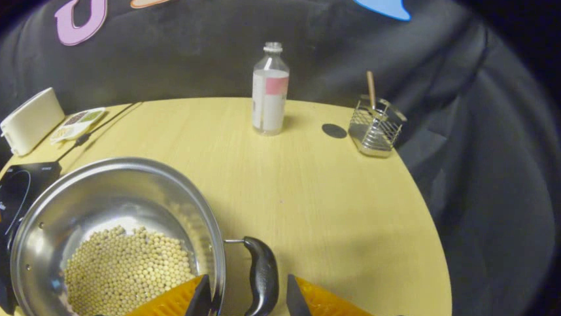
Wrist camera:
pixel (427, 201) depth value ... 65.6 centimeters
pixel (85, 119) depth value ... 38.9 centimeters
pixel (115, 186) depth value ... 19.9 centimeters
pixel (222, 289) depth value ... 11.7 centimeters
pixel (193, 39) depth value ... 39.7 centimeters
